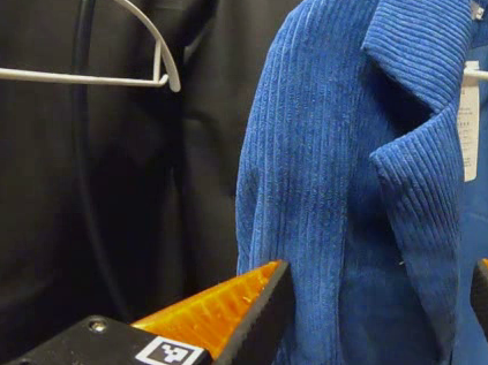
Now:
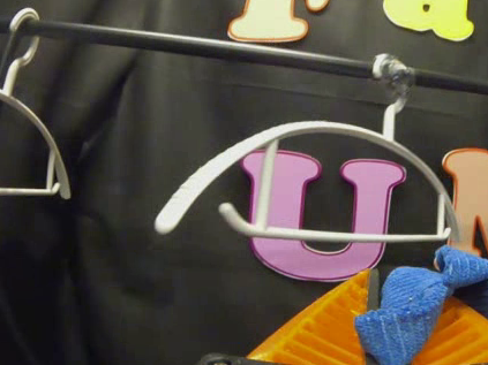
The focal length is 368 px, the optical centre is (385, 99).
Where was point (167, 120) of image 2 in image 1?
[270, 13]
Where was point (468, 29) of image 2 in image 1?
out of view
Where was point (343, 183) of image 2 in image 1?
hidden
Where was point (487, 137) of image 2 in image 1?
out of view
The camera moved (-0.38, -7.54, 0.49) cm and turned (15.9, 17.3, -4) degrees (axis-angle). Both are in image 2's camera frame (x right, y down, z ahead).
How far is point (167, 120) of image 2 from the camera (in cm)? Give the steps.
Same point in image 1: (270, 13)
Lens distortion: too large to triangulate
Estimated depth ≈ 59.1 cm
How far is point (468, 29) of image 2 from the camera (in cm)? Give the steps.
Same point in image 1: out of view, so can't triangulate
Estimated depth ≈ 84.9 cm
